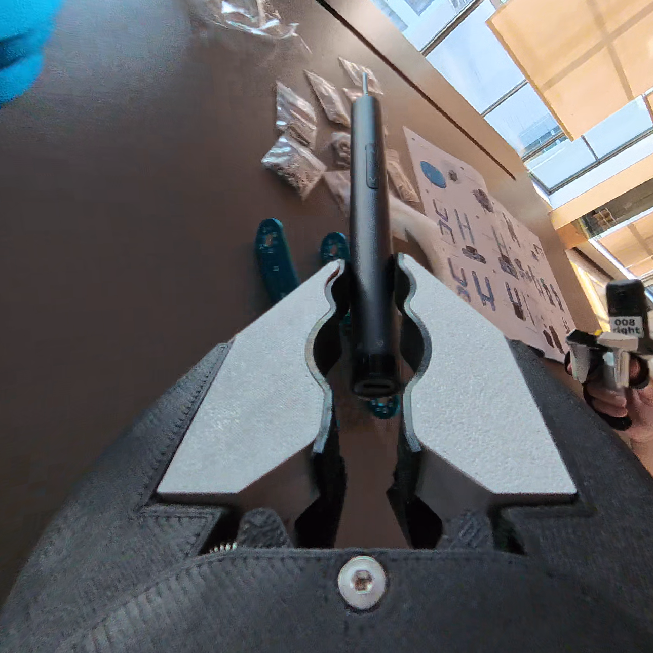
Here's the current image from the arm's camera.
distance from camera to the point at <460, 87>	4.160 metres.
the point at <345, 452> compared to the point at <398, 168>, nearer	The point at <345, 452>.
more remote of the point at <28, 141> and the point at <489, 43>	The point at <489, 43>.
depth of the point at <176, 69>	0.263 metres.
